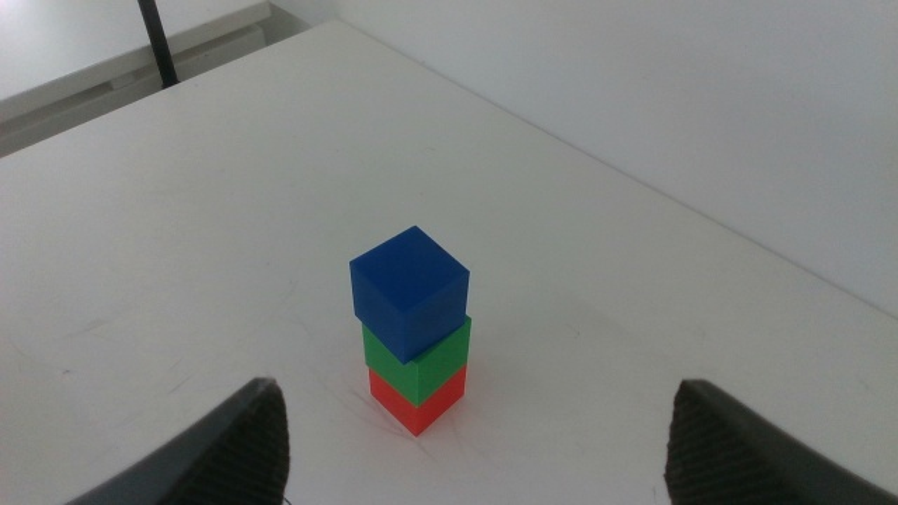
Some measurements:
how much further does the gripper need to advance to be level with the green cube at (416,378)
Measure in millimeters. approx. 247 mm
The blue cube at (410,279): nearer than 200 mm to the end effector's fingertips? no
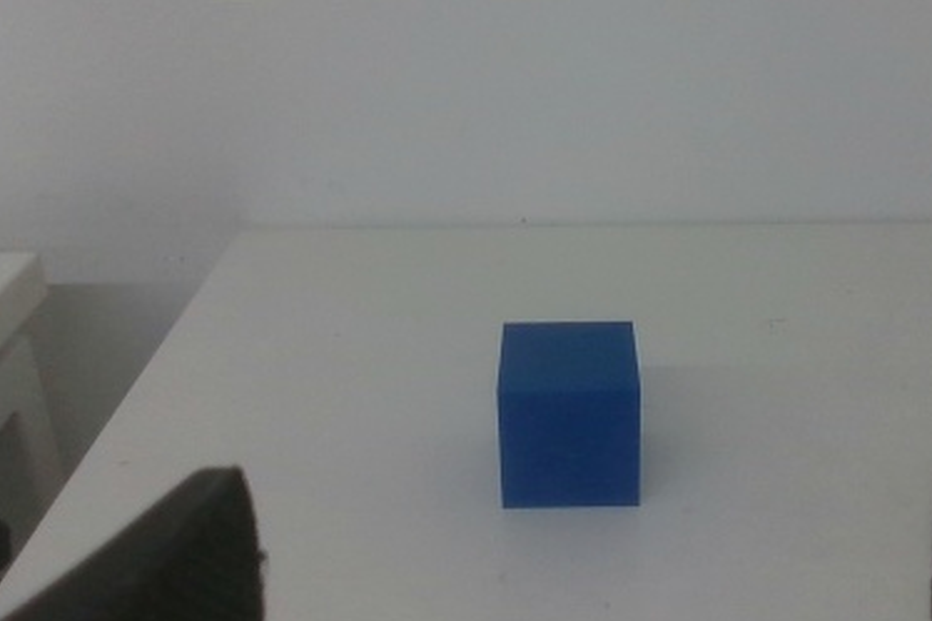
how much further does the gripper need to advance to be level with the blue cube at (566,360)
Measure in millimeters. approx. 275 mm
